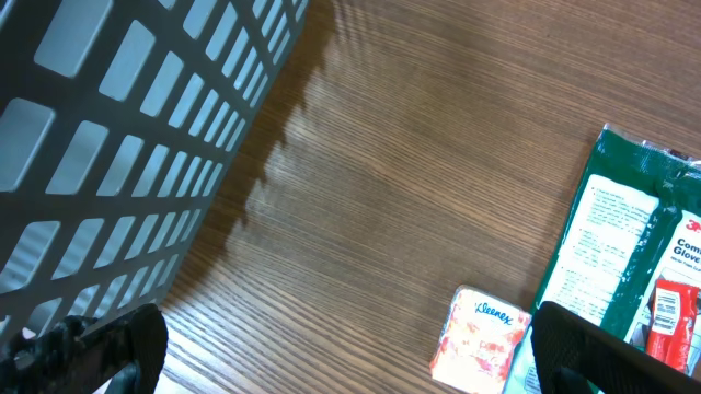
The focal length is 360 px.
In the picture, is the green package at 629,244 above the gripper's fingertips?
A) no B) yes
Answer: B) yes
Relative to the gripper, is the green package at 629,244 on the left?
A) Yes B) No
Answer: B) No
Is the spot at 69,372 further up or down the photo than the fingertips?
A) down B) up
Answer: A) down
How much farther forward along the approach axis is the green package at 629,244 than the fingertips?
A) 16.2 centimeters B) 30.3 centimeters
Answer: A) 16.2 centimeters
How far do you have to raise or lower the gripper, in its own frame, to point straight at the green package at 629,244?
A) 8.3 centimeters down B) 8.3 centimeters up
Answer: A) 8.3 centimeters down
